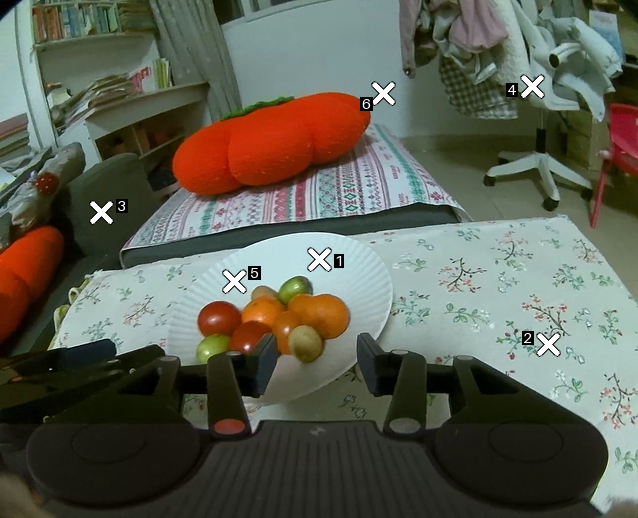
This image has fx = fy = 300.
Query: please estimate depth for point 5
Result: I'd estimate 32.0 cm.
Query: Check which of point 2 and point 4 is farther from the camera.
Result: Point 4 lies farther out.
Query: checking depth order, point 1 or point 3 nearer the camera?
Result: point 1
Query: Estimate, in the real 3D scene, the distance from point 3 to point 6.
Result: ~161.5 cm
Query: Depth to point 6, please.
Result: 150.1 cm.
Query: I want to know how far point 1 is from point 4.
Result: ~93.6 cm
